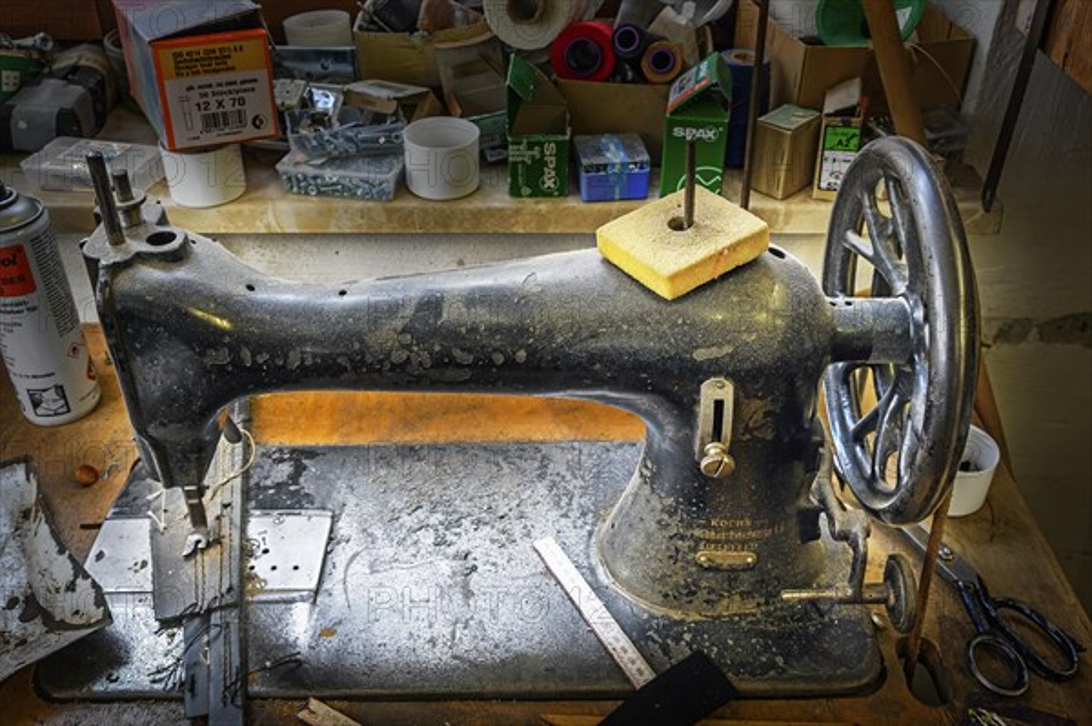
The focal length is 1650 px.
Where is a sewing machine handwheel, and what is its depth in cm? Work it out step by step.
Position in the image: (940, 333)
Endpoints: (896, 137), (907, 523)
Size in the image = sqrt((907 - 896)^2 + (523 - 137)^2) = 386 px
True size: about 20.0 cm
Depth = focal length * true size / size in the image = 1650 * 20.0 / 386 = 85.5 cm
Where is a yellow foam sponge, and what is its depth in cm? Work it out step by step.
Position in the image: (683, 248)
Endpoints: (599, 252), (768, 231)
Size in the image = sqrt((768 - 599)^2 + (252 - 231)^2) = 170 px
True size: about 9.1 cm
Depth = focal length * true size / size in the image = 1650 * 9.1 / 170 = 88.3 cm
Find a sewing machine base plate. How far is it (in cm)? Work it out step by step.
Position in the image: (475, 588)
Endpoints: (46, 661), (869, 617)
Size in the image = sqrt((869 - 46)^2 + (661 - 617)^2) = 824 px
True size: about 48.1 cm
Depth = focal length * true size / size in the image = 1650 * 48.1 / 824 = 96.3 cm
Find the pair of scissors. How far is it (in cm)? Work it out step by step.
Position in the image: (1003, 628)
Endpoints: (905, 528), (1054, 679)
Size in the image = sqrt((1054 - 905)^2 + (679 - 528)^2) = 212 px
True size: about 12.3 cm
Depth = focal length * true size / size in the image = 1650 * 12.3 / 212 = 95.7 cm
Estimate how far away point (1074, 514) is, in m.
1.526
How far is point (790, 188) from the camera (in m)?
1.242
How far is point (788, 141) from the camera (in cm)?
120.1
